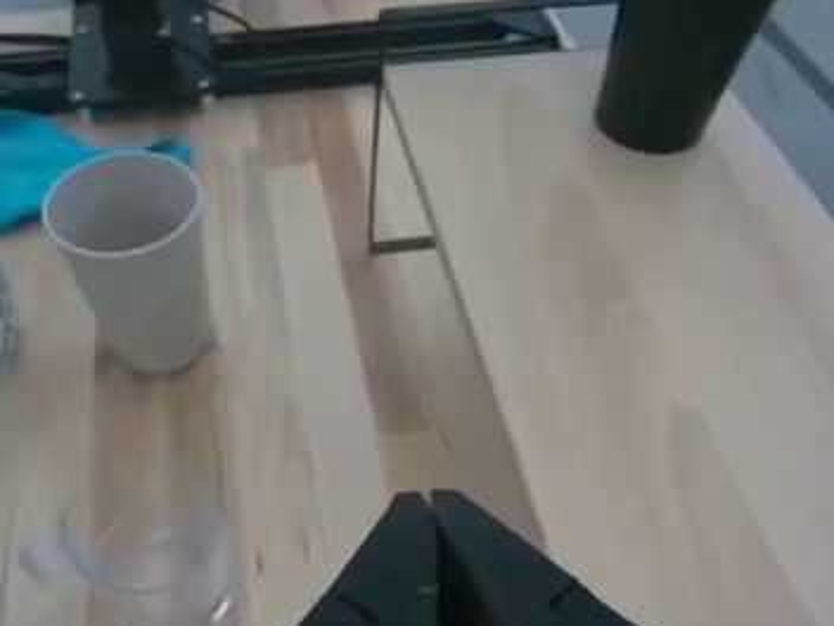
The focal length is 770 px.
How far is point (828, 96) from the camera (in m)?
2.16
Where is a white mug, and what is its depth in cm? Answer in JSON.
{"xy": [122, 214], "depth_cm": 46.4}
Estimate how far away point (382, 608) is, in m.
0.07
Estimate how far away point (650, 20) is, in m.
0.36
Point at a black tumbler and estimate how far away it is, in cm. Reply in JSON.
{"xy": [697, 1], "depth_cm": 34.0}
